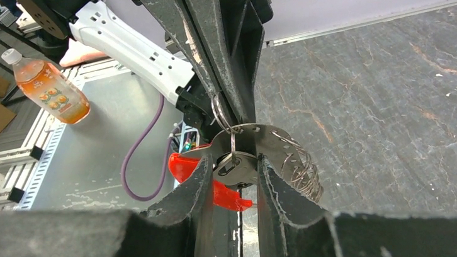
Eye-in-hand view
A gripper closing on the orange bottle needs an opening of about 9 centimeters.
